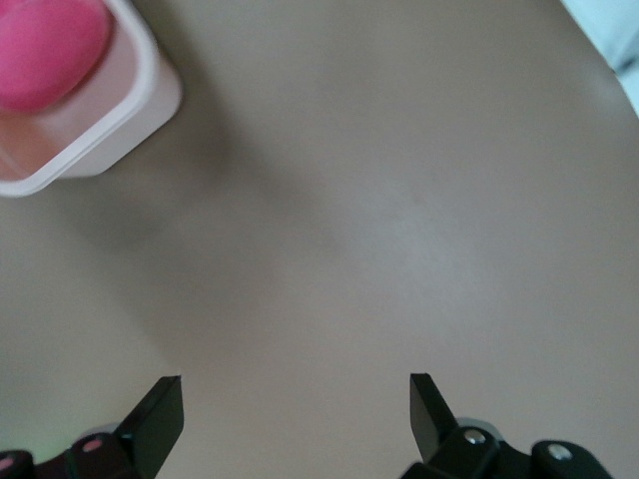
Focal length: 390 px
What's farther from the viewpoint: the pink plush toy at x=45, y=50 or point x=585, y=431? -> Point x=585, y=431 is the farther one.
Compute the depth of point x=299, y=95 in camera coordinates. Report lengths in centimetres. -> 49.5 centimetres, roughly.
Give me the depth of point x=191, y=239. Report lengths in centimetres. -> Approximately 52.7 centimetres.
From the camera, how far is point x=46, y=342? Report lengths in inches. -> Close to 21.9 inches.
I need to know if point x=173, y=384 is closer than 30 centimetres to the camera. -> Yes.
